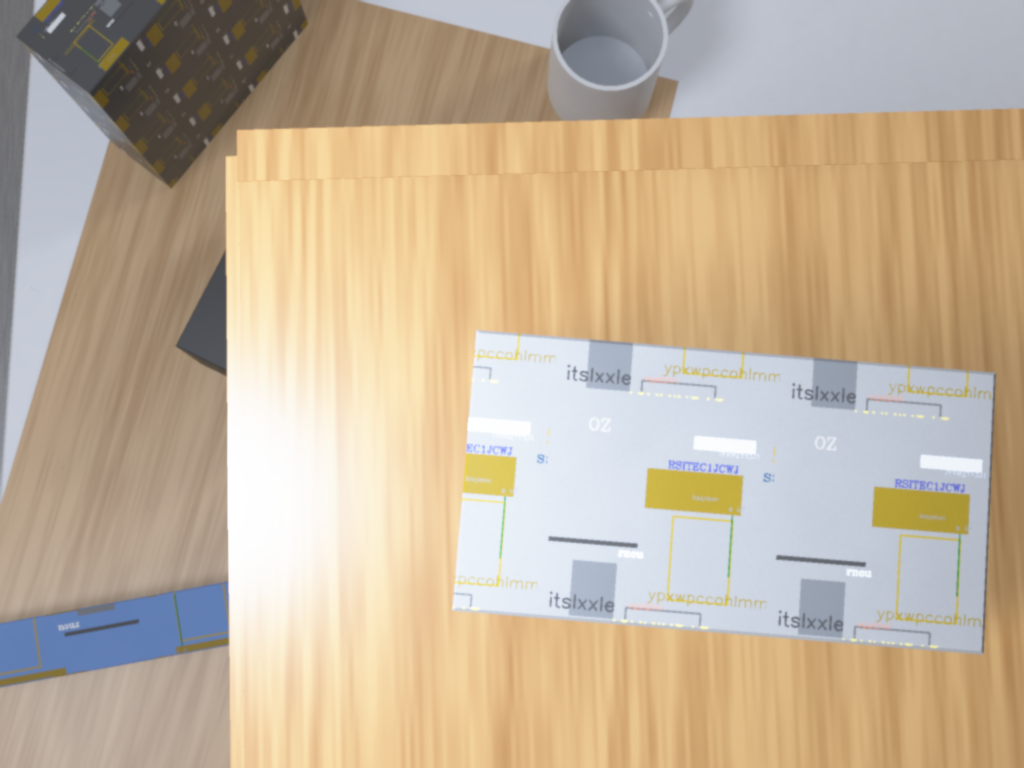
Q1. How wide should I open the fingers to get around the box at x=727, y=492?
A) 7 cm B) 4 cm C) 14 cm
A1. A

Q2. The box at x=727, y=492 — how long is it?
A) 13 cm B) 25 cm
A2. A

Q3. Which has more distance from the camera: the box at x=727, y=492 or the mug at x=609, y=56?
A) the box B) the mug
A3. B

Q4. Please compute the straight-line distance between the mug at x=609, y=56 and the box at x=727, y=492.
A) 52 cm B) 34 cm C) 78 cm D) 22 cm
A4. C

